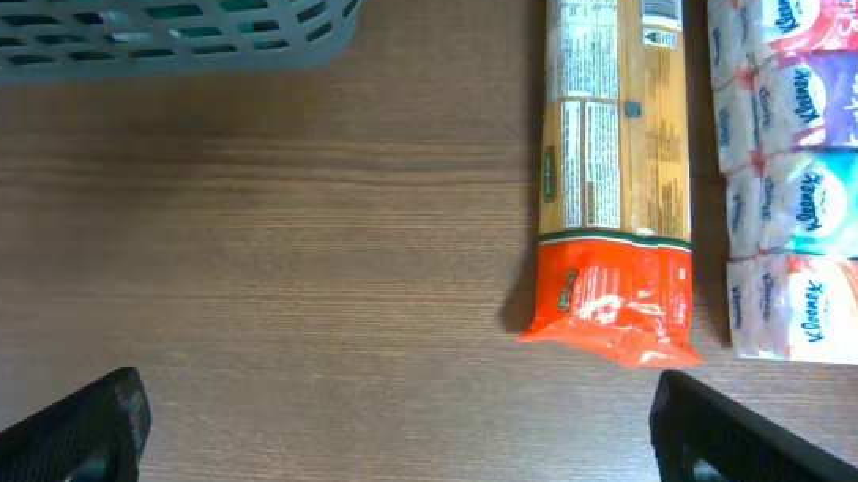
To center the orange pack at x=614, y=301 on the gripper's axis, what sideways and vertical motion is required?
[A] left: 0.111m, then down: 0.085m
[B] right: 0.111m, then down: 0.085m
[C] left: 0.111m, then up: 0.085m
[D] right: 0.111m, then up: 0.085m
[B] right: 0.111m, then down: 0.085m

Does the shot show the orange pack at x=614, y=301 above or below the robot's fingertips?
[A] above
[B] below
[A] above

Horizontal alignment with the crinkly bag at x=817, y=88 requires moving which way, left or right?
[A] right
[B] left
[A] right

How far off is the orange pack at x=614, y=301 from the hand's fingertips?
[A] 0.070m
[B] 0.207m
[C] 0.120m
[B] 0.207m

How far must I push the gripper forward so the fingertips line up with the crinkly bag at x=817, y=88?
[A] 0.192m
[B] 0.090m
[A] 0.192m

